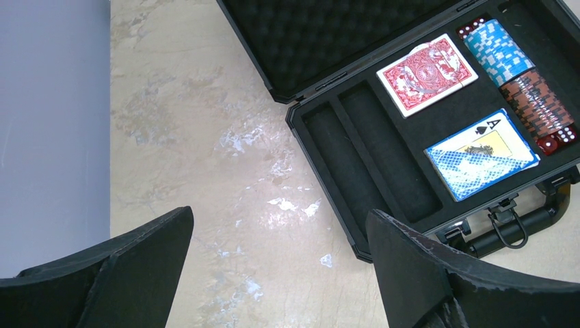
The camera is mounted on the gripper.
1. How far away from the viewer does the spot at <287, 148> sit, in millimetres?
Somewhere near 421 millimetres.
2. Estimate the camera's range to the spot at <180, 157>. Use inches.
17.9 inches or so.
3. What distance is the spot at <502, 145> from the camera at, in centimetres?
It's roughly 30.7 centimetres from the lens.
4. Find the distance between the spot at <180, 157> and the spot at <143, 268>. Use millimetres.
About 379 millimetres apart.
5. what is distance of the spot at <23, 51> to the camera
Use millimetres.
Depth: 394 millimetres.
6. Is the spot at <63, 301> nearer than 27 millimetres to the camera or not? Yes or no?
No.
